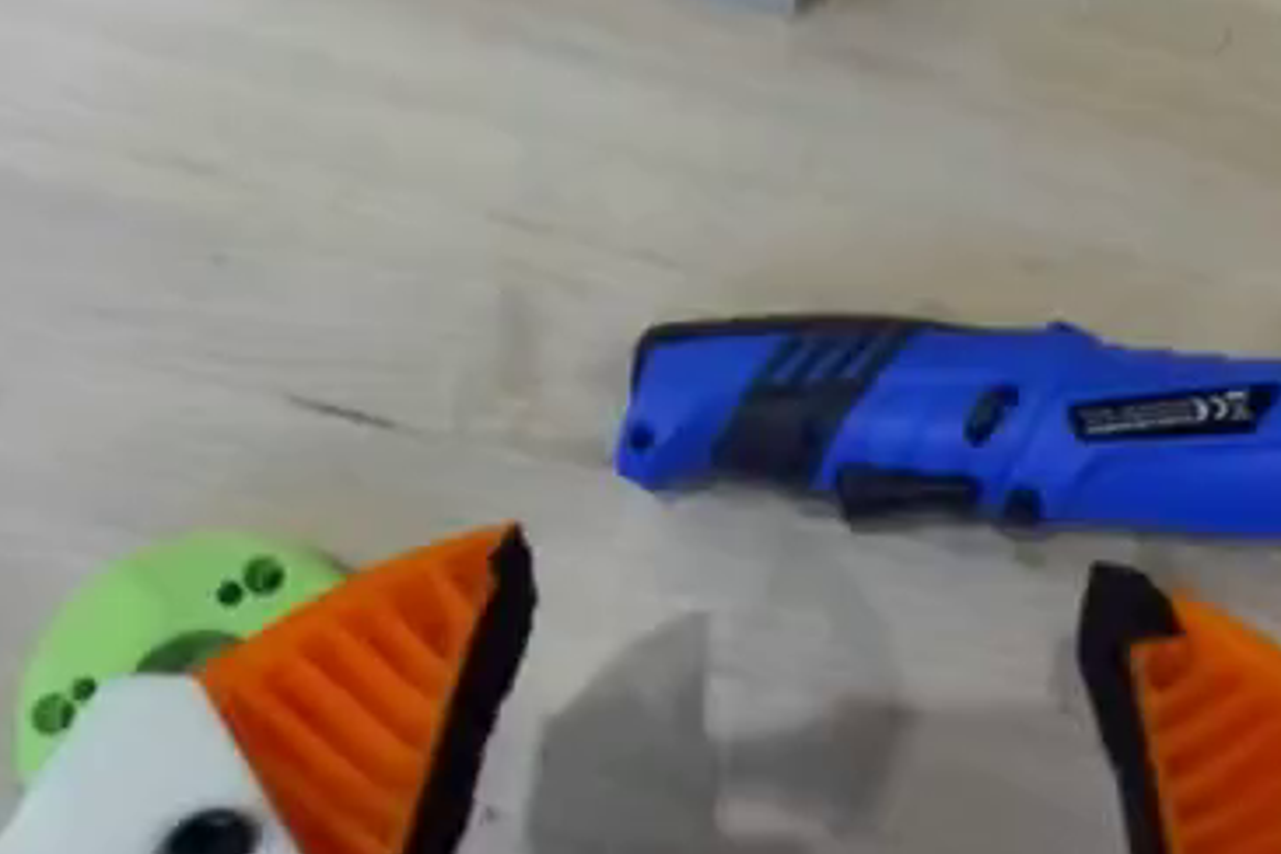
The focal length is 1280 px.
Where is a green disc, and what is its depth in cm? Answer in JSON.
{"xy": [194, 589], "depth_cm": 31.1}
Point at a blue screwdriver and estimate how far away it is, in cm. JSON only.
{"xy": [901, 414], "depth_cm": 30.3}
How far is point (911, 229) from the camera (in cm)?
35.8
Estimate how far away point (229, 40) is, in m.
0.37
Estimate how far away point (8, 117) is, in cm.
36.4
